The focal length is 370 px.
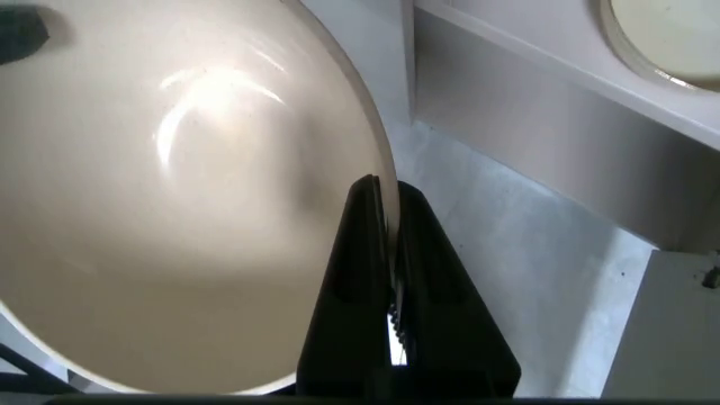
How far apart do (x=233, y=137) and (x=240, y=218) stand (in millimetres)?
39

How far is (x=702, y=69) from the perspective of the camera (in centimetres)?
21.9

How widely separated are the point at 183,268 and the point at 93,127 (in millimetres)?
74

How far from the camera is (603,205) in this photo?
1.619 feet

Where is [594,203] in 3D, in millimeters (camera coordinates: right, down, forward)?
(321, 3, 496)

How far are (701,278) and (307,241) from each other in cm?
44.6

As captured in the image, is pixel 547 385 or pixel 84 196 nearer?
pixel 84 196

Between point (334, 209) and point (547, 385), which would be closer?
point (334, 209)

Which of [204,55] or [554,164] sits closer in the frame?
[204,55]

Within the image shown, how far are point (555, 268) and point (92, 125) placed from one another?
65.6cm

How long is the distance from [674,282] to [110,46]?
56.1 centimetres

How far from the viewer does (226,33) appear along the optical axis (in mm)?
147

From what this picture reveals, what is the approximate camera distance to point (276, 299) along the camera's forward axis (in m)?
0.162

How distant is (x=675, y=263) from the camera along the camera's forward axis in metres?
0.426

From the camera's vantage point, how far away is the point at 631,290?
596mm

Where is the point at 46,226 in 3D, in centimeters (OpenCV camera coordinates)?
(-13.3, 1.1, 15.4)

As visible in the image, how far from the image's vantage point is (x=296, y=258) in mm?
168

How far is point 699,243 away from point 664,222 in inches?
2.76

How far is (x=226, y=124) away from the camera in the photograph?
0.171m

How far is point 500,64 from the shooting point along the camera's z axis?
52.8cm

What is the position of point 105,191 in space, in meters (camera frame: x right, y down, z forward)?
(-0.116, -0.004, 0.167)
